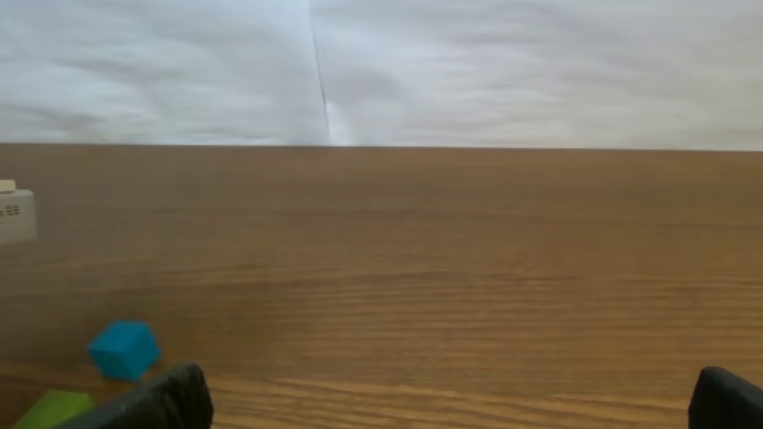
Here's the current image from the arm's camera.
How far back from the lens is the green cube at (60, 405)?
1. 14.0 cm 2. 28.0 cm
2.
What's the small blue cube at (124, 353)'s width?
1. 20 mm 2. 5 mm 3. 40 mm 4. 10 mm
3.
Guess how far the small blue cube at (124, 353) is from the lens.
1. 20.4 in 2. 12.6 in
2.
